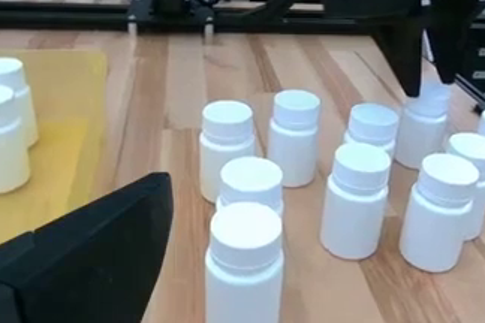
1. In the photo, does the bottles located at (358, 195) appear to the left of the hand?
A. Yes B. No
B
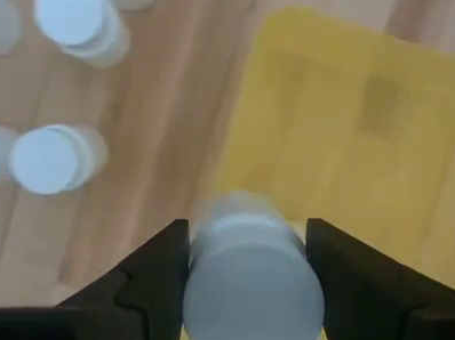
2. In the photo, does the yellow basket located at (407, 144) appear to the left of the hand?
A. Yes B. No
B
